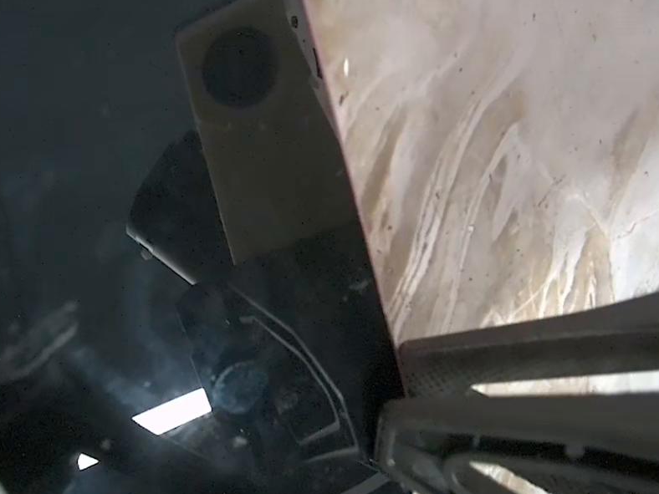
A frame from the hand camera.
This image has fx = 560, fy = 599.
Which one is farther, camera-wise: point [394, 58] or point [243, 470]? point [394, 58]
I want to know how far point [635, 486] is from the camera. 89 millimeters
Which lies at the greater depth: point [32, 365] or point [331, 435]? point [331, 435]
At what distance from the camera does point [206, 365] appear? 89 millimeters
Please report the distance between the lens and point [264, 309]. 97 millimeters
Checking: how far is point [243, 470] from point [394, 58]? 88 millimeters
